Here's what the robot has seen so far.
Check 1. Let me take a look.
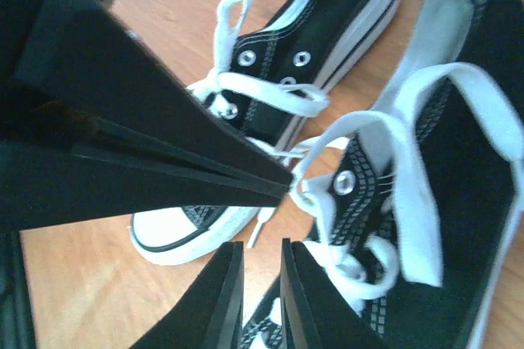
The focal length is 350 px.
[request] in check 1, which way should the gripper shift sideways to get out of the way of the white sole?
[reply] left
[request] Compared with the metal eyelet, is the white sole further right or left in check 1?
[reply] right
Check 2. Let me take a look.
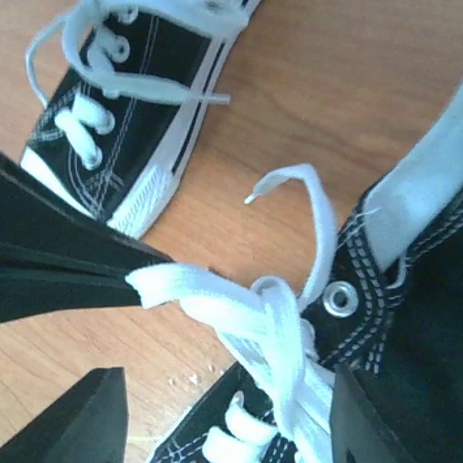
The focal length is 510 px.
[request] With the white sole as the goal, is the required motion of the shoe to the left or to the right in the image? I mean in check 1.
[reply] right
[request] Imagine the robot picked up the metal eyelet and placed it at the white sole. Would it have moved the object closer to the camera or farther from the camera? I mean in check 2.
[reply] farther
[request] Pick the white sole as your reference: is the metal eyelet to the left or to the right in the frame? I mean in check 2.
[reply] right
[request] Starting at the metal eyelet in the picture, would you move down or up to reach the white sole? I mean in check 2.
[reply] up
